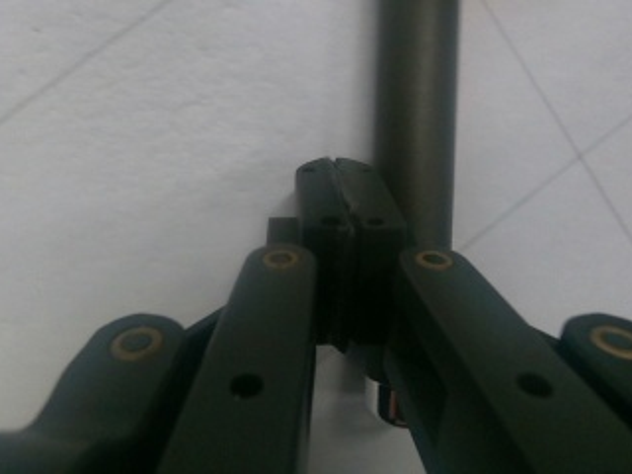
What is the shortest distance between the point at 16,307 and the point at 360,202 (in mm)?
86

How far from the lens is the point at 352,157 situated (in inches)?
4.23

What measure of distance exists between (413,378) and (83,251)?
0.265ft

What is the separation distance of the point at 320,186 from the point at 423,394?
0.150 feet

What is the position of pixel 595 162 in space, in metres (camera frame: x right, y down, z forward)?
(0.076, -0.020, 0.118)

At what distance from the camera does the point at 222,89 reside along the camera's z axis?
0.339ft

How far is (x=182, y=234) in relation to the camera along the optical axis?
105 mm

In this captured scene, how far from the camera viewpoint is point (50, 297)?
4.00 inches

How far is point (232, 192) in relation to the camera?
10.6 cm

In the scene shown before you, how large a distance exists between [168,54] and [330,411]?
0.325 ft

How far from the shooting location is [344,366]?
11.3 cm

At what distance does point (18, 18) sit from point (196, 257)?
68mm

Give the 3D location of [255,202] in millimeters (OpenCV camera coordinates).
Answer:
(-15, -9, 107)

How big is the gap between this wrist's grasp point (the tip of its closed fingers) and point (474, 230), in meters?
0.041

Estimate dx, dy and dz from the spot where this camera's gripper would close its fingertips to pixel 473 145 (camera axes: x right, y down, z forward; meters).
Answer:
(0.039, -0.019, 0.005)

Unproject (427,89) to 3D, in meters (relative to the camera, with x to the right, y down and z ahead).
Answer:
(0.024, -0.032, 0.094)

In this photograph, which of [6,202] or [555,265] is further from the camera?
[555,265]

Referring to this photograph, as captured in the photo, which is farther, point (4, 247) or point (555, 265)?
point (555, 265)

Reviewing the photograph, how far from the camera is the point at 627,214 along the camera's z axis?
121 millimetres

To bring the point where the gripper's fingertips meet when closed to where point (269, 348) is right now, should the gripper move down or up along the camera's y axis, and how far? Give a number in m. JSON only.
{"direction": "down", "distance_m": 0.020}

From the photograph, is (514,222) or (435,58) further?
(514,222)

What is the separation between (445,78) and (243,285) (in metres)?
0.063

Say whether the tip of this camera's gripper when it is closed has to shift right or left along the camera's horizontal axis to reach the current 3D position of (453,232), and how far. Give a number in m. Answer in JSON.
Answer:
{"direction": "right", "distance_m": 0.035}

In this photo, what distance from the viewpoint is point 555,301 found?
12.0 centimetres

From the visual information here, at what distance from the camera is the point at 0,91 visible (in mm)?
97

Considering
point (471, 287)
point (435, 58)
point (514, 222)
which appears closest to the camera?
point (471, 287)

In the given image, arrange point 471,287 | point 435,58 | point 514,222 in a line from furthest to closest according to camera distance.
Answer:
point 514,222
point 435,58
point 471,287
